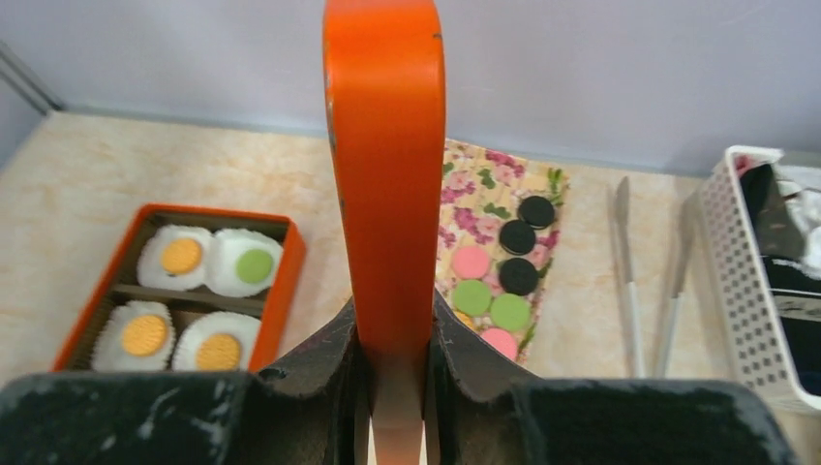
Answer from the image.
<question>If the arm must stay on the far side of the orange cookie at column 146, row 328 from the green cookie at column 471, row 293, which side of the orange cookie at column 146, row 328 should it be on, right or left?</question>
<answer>Left.</answer>
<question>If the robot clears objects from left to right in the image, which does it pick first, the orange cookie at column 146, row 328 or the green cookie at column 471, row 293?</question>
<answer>The orange cookie.</answer>
